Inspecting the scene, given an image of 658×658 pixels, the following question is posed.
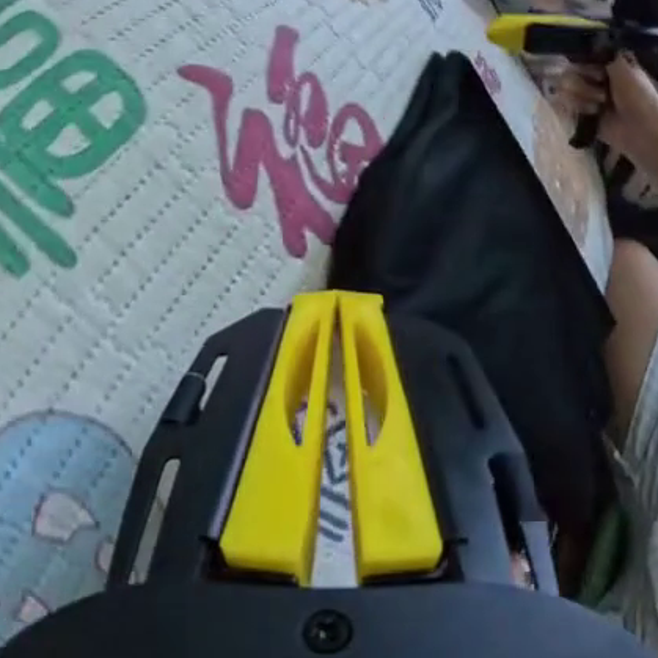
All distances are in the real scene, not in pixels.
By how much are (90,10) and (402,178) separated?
0.178 metres

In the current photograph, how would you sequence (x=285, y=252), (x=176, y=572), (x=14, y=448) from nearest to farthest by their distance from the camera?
(x=176, y=572)
(x=14, y=448)
(x=285, y=252)

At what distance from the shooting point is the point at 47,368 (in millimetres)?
127

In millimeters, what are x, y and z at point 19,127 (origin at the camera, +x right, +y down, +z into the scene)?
(-109, -67, 121)

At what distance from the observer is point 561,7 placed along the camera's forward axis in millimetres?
432

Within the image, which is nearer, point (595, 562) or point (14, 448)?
point (14, 448)

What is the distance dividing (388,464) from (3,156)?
151mm

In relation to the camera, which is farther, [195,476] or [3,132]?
[3,132]

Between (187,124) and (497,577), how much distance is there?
17.9 centimetres

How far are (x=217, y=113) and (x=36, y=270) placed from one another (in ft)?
0.324

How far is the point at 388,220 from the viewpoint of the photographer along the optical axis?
0.221m

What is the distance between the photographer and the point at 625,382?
0.538 m

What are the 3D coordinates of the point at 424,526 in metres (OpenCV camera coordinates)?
(0.015, 0.032, 0.067)

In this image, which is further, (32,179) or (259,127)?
(259,127)

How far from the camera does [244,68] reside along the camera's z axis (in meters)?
0.181

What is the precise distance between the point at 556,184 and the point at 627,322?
252 mm

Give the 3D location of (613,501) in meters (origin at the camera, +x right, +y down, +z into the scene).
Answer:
(0.394, 0.251, 0.520)

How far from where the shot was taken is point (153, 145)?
0.502 feet

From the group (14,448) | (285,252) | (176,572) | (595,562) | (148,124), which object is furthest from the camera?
(595,562)

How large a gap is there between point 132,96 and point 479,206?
23.8 centimetres

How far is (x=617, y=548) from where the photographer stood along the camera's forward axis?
484 millimetres

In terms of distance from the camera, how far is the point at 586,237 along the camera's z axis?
1.622ft

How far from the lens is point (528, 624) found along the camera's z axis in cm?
4.7
